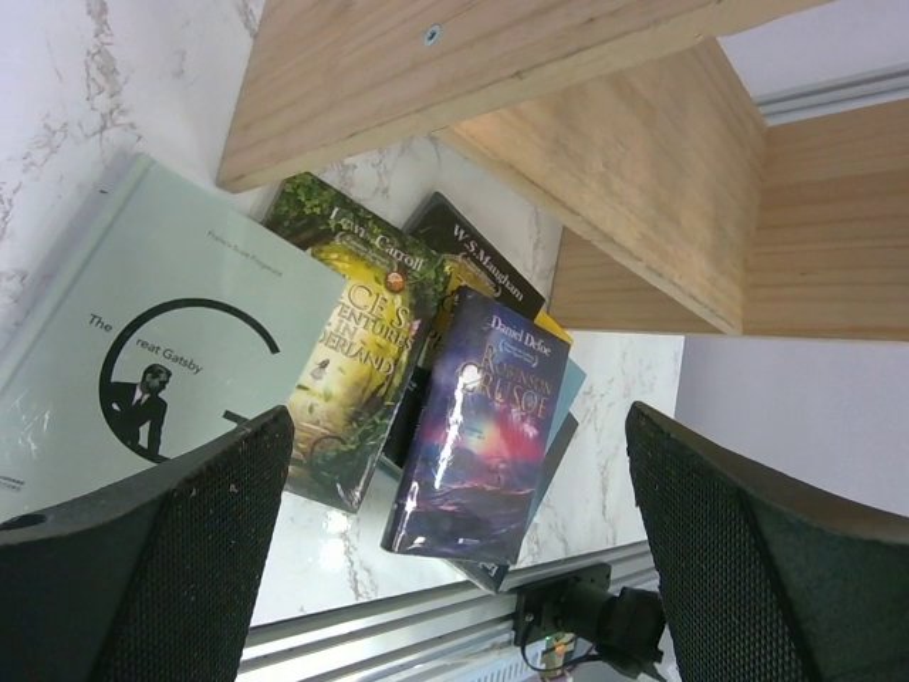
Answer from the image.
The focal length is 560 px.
Is the pale green book at (178, 326)'s center x pixel coordinate less than the dark blue book at (477, 448)'s? yes
Would a block dropped immediately to the image-left of the pale green book at (178, 326) crowd the space between the pale green book at (178, 326) and the green-gold book at (348, 391)? no
If you pan a magnifier downward starting at the photo's top edge, which of the pale green book at (178, 326) or the dark blue book at (477, 448) does it pass over first? the pale green book
If the gripper moves left in the camera's view, relative to the green-gold book at (348, 391) is it heading toward it or away from it? toward it
